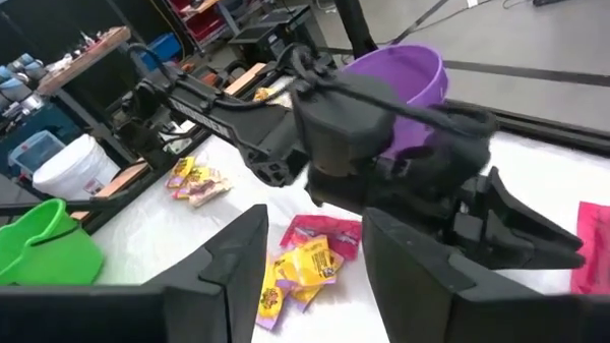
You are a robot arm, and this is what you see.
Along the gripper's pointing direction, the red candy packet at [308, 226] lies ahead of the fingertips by 287 mm.
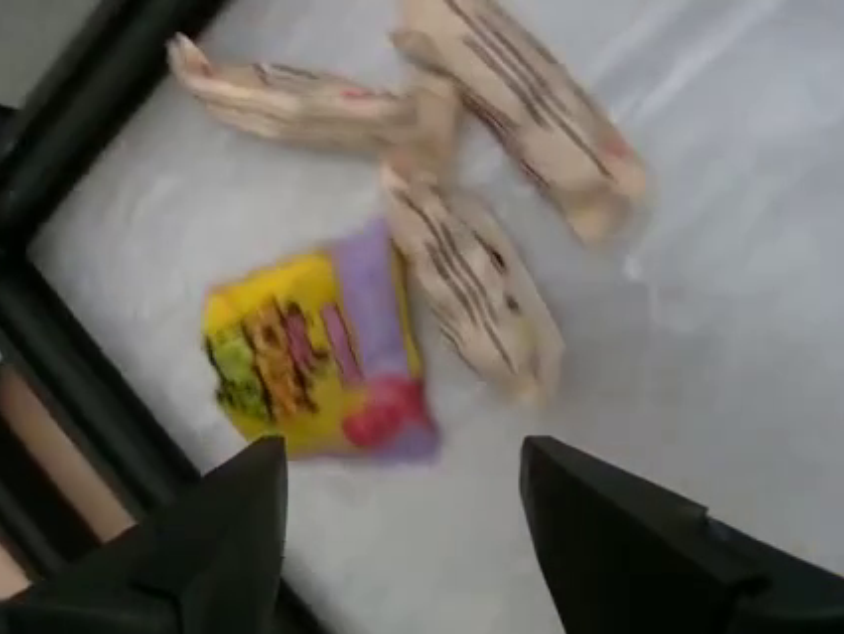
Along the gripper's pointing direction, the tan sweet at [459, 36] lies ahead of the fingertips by 79 mm.
